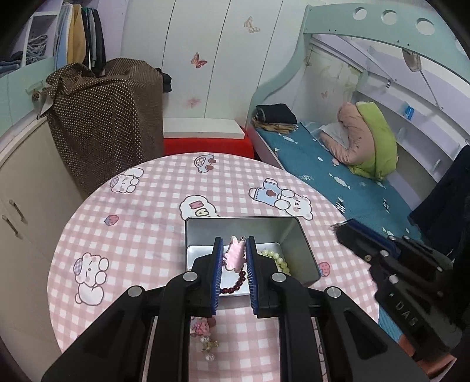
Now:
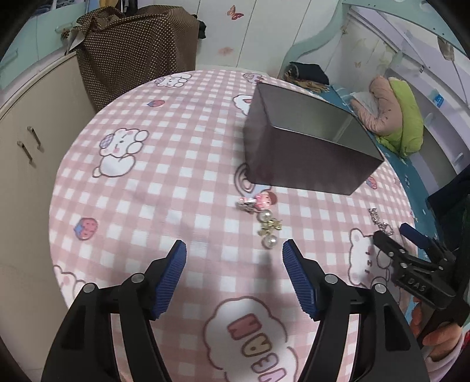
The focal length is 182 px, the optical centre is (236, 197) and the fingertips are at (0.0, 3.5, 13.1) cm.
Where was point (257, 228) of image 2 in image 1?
[200, 347]
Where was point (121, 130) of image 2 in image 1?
[87, 255]
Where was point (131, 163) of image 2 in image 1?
[101, 294]
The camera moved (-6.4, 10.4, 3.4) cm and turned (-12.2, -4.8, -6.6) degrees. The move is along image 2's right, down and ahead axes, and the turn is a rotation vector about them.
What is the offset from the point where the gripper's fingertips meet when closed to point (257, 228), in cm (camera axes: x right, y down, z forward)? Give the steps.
Same point in image 1: (200, 347)
Lens distortion: too large to triangulate
Estimated depth ≈ 15.6 cm
Right of the camera = (x − centre x) × depth ÷ focal length = (257 − 236) × 15.6 ÷ 182 = 1.8 cm
Down from the camera = (y − centre y) × depth ÷ focal length = (228 − 197) × 15.6 ÷ 182 = 2.7 cm
From the fingertips = (right, down, depth) − fingertips = (1.8, 2.7, 15.6) − (0.0, 3.5, 13.1) = (1.8, -0.8, 2.5) cm
Would closing now pinch that exact spot? no
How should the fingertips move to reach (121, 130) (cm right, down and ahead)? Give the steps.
Same point in image 1: (87, 255)
Lens distortion: too large to triangulate
Estimated depth ≈ 18.9 cm
Right of the camera ≈ -14.7 cm
Down from the camera ≈ -8.6 cm
From the fingertips = (right, down, depth) − fingertips = (-14.7, -8.6, 18.9) − (0.0, 3.5, 13.1) = (-14.7, -12.1, 5.8) cm
Would closing now pinch that exact spot? no
